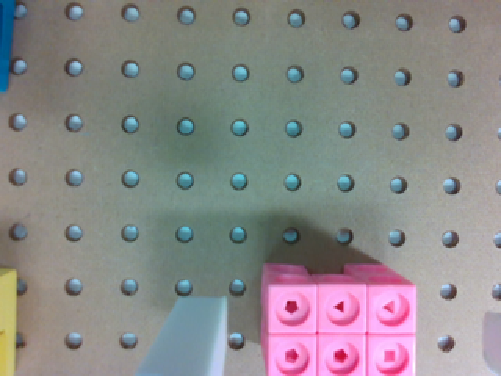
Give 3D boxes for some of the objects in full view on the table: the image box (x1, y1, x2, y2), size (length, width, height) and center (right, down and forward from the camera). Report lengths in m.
- pink plastic block: [344, 265, 416, 334]; [0.025, 0.022, 0.040]; [0.053, 0.045, 0.211] m
- pink plastic block: [261, 274, 316, 334]; [0.021, 0.020, 0.042]; [0.015, 0.046, 0.209] m

